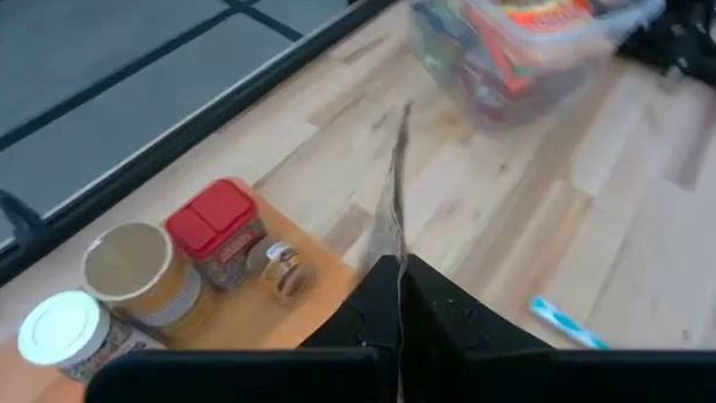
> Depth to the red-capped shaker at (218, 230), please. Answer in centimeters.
30.1 centimeters
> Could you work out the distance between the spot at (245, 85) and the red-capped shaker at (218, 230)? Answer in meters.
0.261 meters
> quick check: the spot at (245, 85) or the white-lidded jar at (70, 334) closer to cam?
the white-lidded jar at (70, 334)
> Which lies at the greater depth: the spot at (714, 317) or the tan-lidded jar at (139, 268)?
the spot at (714, 317)
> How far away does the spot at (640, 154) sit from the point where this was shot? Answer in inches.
18.0 inches
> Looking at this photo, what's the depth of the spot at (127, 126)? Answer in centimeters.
166.6 centimeters
